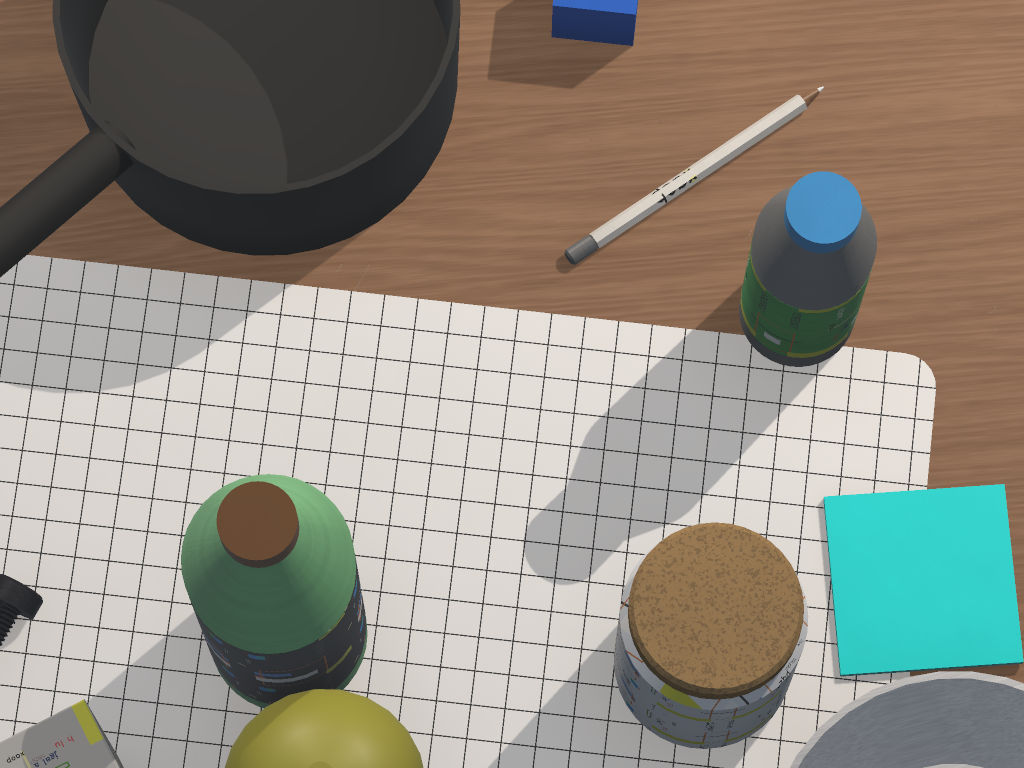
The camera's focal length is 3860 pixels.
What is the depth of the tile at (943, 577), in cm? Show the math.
True size ≈ 7.7 cm
Edges: (832, 586), (1013, 573)
Size in the image = √((1013 − 832)² + (586 − 573)²) = 181 px
Depth = focal length × true size / size in the image = 3860 × 7.7 / 181 = 164.2 cm
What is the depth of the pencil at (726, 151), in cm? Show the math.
True size ≈ 13.7 cm
Edges: (567, 259), (823, 87)
Size in the image = √((823 − 567)² + (259 − 87)²) = 308 px
Depth = focal length × true size / size in the image = 3860 × 13.7 / 308 = 171.7 cm
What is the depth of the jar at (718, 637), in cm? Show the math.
True size ≈ 7.4 cm
Edges: (619, 613), (799, 658)
Size in the image = √((799 − 619)² + (658 − 613)²) = 186 px
Depth = focal length × true size / size in the image = 3860 × 7.4 / 186 = 153.6 cm
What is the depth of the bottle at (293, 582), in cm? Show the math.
True size ≈ 6.5 cm
Edges: (192, 606), (357, 568)
Size in the image = √((357 − 192)² + (606 − 568)²) = 169 px
Depth = focal length × true size / size in the image = 3860 × 6.5 / 169 = 148.5 cm
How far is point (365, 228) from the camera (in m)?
1.679
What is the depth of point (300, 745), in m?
1.543
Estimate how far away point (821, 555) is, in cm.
164.1
